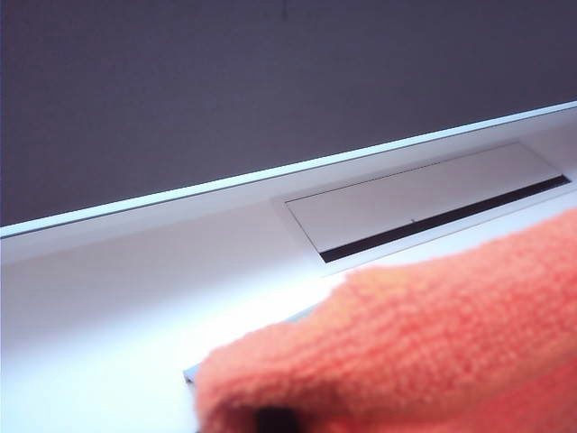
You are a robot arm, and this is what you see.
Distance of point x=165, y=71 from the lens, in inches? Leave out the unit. 13.1
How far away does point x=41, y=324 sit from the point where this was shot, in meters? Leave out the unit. 0.323
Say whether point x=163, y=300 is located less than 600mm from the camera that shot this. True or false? True
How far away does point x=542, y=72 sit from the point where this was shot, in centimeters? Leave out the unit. 57.7
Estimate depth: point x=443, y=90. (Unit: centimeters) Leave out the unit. 50.7
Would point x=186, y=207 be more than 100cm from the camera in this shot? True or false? False
